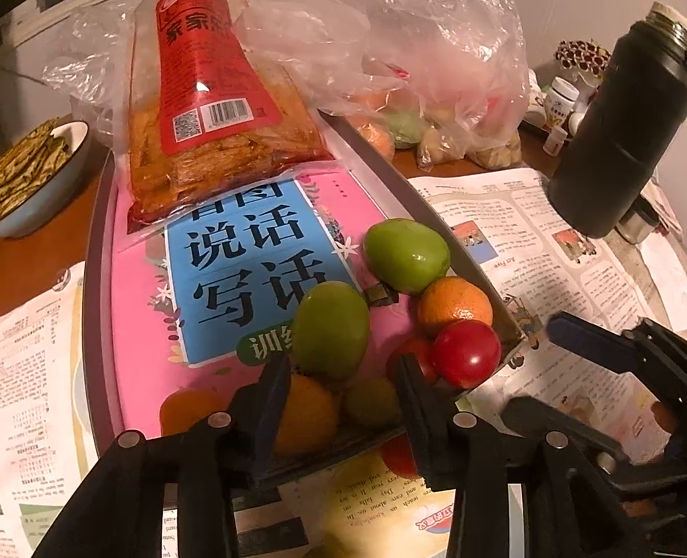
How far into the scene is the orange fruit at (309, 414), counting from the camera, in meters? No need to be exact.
~0.12 meters

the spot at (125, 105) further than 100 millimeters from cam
Yep

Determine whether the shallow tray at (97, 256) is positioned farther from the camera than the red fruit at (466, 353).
Yep

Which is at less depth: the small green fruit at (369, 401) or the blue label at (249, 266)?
The small green fruit

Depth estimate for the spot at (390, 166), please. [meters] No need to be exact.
~0.23 meters

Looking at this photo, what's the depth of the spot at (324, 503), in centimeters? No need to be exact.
~13 centimeters

